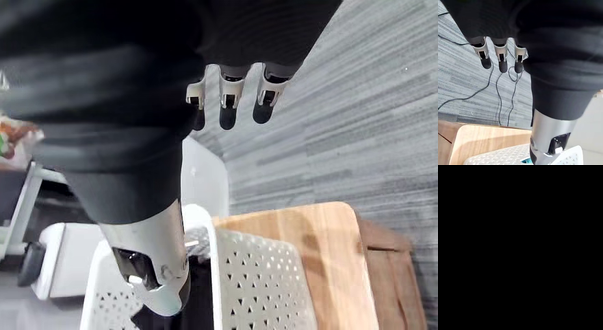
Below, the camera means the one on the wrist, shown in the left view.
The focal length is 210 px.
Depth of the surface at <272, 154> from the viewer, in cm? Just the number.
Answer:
85.5
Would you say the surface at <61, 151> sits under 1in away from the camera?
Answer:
No
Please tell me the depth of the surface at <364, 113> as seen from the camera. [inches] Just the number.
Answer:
24.5
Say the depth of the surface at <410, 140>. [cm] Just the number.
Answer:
52.5
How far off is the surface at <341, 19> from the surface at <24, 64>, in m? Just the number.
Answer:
1.032
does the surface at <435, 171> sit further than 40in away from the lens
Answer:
No
